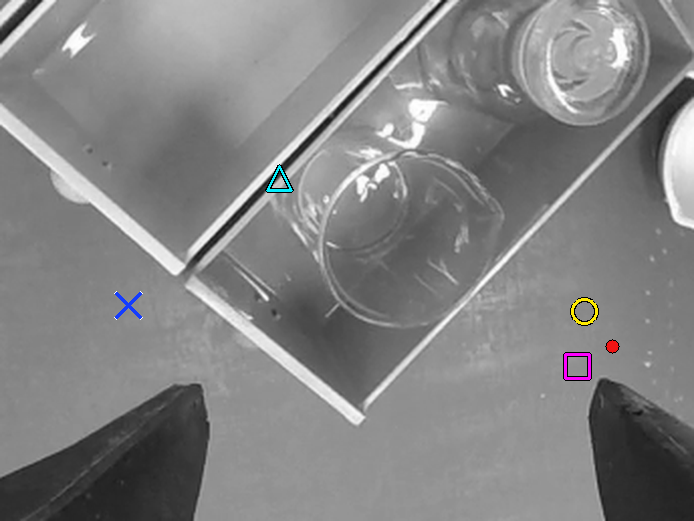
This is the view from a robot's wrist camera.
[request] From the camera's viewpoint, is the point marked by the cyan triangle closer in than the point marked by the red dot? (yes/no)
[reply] Yes.
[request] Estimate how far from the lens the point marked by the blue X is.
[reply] 0.308 m.
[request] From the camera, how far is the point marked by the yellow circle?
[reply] 0.352 m.
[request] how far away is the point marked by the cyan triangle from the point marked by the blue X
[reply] 0.106 m.
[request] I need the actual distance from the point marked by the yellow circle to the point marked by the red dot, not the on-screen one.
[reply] 0.024 m.
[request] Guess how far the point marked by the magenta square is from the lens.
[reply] 0.358 m.
